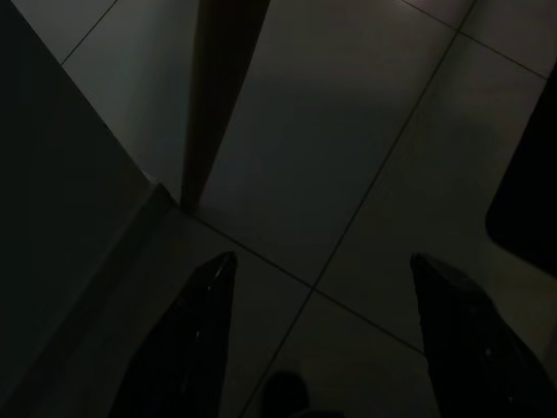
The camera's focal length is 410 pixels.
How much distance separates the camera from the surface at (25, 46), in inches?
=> Roughly 11.8 in from the viewpoint.
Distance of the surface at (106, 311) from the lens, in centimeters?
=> Maybe 62.9 cm.
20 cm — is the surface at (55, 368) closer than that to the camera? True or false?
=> False.
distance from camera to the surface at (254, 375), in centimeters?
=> It's about 61.6 cm away.
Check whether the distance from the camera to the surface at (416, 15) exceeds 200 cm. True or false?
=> False.
